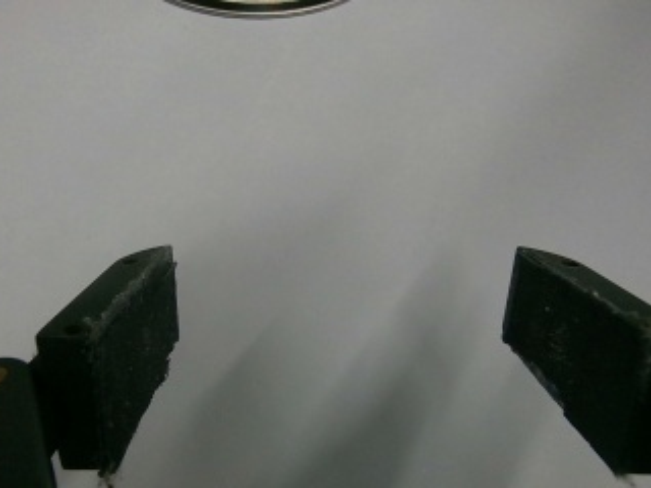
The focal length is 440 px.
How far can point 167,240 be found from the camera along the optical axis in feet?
0.499

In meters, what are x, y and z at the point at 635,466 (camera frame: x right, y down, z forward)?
(0.047, 0.034, 0.069)

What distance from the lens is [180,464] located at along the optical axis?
4.62 inches

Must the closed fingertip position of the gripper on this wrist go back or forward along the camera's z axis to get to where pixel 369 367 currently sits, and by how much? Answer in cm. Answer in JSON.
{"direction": "forward", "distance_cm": 2.2}

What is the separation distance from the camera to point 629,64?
22.4 centimetres

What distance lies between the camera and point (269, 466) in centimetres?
11.9

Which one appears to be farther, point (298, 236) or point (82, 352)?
point (298, 236)

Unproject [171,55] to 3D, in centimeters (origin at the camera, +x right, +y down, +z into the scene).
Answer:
(-7.2, -8.8, 20.2)

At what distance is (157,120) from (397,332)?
128 millimetres

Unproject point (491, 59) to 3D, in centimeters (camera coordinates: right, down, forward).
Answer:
(8.0, -8.9, 21.7)

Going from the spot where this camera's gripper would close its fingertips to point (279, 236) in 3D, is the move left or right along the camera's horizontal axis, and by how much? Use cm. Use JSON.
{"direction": "left", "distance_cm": 2.0}

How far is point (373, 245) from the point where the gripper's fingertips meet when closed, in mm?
47

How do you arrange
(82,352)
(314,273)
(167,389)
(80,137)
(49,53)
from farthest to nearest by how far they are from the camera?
(49,53) > (80,137) > (314,273) > (167,389) > (82,352)

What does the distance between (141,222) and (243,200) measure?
0.037m

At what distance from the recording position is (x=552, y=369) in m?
0.082

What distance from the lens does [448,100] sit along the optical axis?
200 mm

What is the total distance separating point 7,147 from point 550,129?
22.5 cm

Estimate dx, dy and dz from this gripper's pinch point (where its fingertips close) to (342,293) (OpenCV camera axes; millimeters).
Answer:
(2, 9, 34)

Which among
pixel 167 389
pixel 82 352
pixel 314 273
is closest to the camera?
pixel 82 352

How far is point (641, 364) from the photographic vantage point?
0.064 metres

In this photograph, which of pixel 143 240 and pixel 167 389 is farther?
pixel 143 240

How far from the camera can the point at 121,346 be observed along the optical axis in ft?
0.241

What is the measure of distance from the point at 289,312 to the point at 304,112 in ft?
0.299

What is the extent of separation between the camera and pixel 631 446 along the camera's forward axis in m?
0.069

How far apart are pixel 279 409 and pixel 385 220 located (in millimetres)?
76

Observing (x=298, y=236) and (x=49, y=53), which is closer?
(x=298, y=236)

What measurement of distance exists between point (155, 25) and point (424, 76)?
0.437 feet
